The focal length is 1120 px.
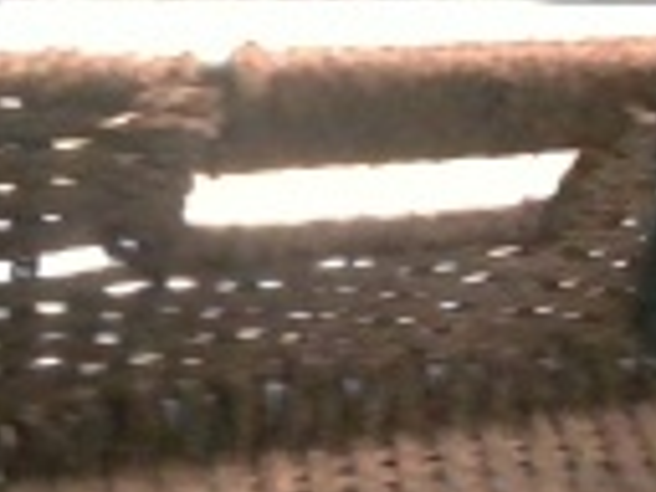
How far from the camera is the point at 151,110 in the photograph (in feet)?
0.642

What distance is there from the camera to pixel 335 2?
54.79 inches

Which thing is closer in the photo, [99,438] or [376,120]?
[376,120]

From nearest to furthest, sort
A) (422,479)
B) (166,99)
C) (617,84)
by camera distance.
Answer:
(166,99) < (617,84) < (422,479)

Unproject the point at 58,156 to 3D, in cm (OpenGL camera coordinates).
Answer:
(-4.9, 1.6, -19.7)

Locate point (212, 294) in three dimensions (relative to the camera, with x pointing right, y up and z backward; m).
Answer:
(-0.025, -0.011, -0.239)

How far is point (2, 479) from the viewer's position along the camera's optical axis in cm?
24.0

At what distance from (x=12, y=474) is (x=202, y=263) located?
0.215ft

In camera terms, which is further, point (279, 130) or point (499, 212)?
point (499, 212)

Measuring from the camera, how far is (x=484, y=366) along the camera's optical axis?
0.957ft

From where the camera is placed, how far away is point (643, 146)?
0.236 m

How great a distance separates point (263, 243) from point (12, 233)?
2.05 inches

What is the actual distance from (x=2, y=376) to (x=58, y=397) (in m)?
0.016

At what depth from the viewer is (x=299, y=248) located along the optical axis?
0.234 m

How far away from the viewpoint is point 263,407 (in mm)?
267

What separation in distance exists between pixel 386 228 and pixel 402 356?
5.3 centimetres

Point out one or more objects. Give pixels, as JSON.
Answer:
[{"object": "basket", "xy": [361, 171]}]

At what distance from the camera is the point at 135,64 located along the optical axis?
0.626 ft
